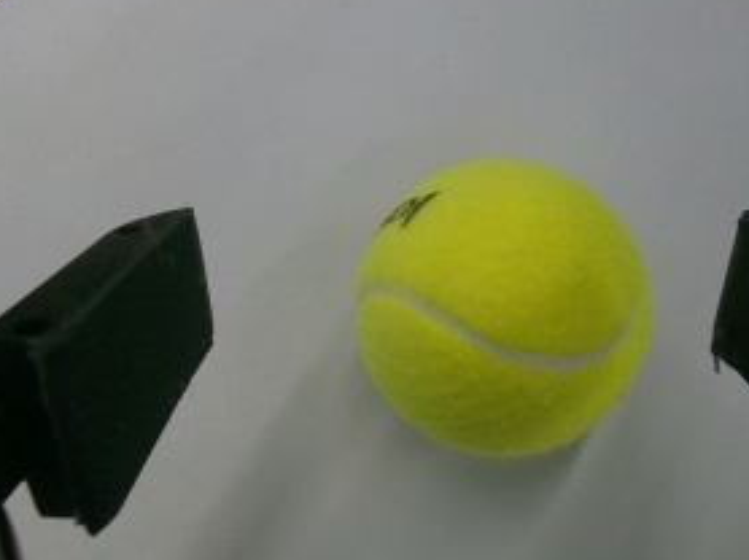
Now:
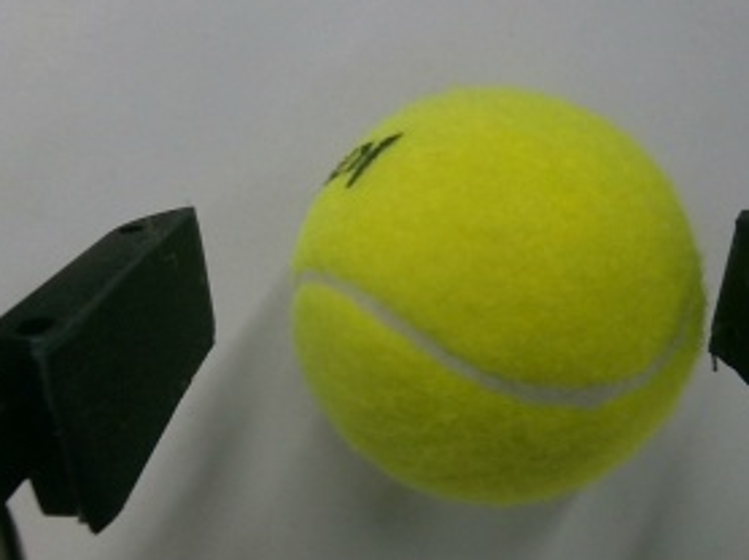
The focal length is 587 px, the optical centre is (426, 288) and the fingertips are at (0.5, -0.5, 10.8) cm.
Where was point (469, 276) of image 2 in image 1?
[485, 282]
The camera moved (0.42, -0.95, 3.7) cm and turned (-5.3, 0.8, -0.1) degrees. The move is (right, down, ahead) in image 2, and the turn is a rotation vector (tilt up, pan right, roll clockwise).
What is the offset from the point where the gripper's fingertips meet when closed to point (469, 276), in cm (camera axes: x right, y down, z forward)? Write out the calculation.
Same point in image 1: (485, 282)
Lens distortion: small
With the camera's turn undone = (485, 282) rotated by (5.3, -0.8, 0.1) degrees = (477, 228)
Shift in y = 228 - 276 = -48 px
Pixels from centre = 228 - 288 = -60 px
Depth = (focal length * move down - pixels from centre * move ahead) / shift = (587 * (-0.95) - (-60) * 3.7) / (-48) = (-557.65 - (-222)) / (-48) = -335.65 / (-48) = 7.0 cm
Right of the camera = (x - centre x) * depth / focal length = (469 - 426) * 7.0 / 587 = 0.5 cm
Down from the camera = (y - centre y) * depth / focal length = (276 - 288) * 7.0 / 587 = -0.1 cm
From the fingertips = (right, down, depth) - fingertips = (0.5, -0.1, 7.0) - (0.5, -0.5, 10.8) = (0.0, 0.4, -3.8) cm
Is that point where the fingertips would close? maybe
